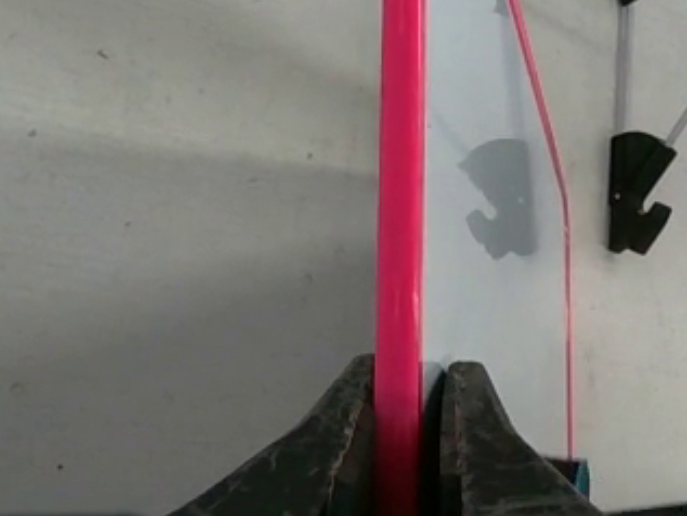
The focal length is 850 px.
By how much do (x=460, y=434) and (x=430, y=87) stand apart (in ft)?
0.19

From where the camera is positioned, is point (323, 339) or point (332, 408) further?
point (323, 339)

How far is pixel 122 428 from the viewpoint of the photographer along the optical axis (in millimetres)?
329

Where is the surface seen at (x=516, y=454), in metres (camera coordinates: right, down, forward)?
(0.020, 0.023, 0.096)

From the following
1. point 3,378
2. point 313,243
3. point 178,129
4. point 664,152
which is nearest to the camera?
point 3,378

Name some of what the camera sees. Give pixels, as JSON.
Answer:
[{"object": "thin wire stand", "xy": [638, 189]}]

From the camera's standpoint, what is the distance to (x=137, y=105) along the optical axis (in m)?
0.35

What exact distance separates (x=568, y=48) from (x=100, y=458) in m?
0.34

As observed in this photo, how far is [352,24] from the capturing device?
41.1cm

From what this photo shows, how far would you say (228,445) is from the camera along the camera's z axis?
1.143 feet

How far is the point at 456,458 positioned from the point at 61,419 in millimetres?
254

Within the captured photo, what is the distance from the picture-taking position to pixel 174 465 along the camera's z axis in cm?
33.7

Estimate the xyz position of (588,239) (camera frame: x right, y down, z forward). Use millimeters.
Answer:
(139, -11, 473)

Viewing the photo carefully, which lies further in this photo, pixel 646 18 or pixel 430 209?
pixel 646 18

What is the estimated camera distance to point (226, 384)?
35.2cm

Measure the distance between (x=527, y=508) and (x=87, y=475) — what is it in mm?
270

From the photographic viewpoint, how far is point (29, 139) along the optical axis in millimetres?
329

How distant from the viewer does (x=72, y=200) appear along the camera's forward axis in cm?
33.4
